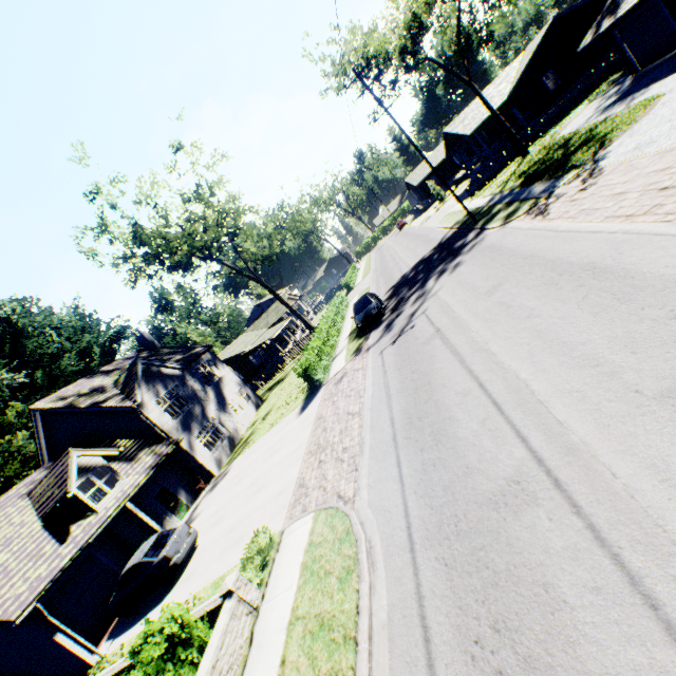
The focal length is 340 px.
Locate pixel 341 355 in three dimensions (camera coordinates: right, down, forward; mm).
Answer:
(237, 1115, 21625)

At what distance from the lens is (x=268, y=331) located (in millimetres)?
50188

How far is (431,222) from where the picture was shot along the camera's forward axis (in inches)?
1604

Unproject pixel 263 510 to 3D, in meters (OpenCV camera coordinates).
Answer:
(-2.69, 6.25, 12.23)

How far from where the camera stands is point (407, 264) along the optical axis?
3052cm

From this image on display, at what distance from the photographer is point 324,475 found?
34.9ft

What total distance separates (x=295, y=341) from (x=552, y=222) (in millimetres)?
43352

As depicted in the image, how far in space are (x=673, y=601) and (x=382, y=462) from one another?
6.01 meters

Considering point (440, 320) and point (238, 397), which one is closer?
point (440, 320)

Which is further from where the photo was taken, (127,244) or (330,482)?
(127,244)

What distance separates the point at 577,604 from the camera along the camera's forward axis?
380cm

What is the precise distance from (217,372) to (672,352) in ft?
96.8

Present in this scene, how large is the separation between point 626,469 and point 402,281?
2230 cm

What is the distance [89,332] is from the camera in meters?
58.0

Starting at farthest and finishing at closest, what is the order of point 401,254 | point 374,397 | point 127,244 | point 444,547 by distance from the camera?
1. point 401,254
2. point 127,244
3. point 374,397
4. point 444,547

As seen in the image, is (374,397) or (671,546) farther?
(374,397)

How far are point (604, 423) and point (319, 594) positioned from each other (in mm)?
6098

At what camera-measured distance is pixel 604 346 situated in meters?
6.33

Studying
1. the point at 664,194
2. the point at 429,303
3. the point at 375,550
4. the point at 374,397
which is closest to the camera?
the point at 375,550

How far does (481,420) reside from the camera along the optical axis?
729 centimetres

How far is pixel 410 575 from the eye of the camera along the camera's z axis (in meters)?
5.71

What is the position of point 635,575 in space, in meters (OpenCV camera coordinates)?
(3.19, 2.55, 3.63)

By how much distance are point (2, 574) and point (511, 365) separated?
791 inches
